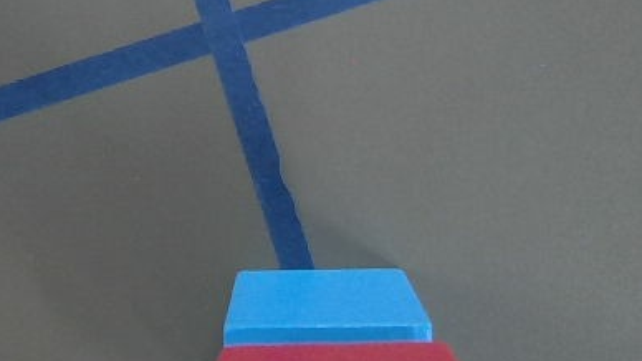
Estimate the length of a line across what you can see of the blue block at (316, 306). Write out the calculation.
Physical size ≈ 4.9 cm
Edges: (229, 309), (421, 304)
Apparent size = √((421 - 229)² + (309 - 304)²) = 192 px
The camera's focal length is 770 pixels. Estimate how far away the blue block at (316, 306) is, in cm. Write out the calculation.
Depth = focal length × physical size / apparent size = 770 × 4.9 / 192 = 19.7 cm
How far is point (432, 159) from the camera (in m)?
0.230
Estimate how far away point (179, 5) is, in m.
0.229
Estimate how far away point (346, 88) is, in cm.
22.9
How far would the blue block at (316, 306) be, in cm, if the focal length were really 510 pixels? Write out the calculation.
Depth = focal length × physical size / apparent size = 510 × 4.9 / 192 = 13.0 cm
